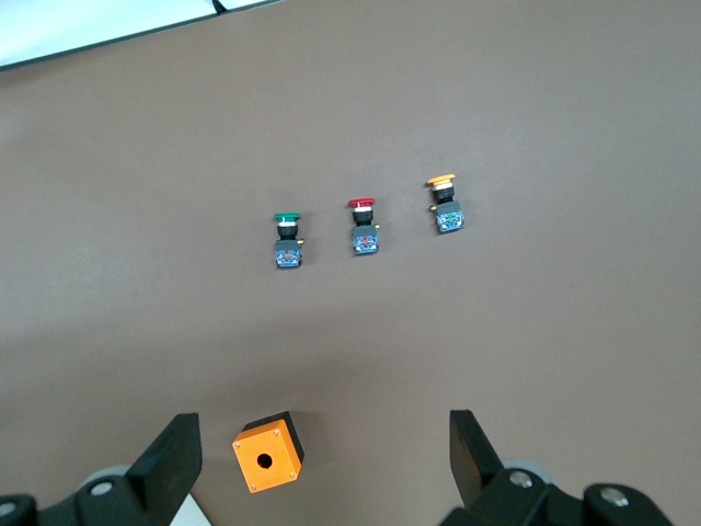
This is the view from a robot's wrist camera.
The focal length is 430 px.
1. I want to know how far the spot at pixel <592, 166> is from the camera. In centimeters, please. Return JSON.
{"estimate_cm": 59.8}
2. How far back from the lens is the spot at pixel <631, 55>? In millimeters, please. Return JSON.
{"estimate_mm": 584}
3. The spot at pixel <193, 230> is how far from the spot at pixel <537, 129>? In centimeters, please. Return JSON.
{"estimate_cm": 52.5}
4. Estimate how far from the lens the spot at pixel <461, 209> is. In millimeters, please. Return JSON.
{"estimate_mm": 614}
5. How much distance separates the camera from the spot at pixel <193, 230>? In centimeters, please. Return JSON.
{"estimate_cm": 64.2}
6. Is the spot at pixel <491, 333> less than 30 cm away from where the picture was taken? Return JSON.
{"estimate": false}
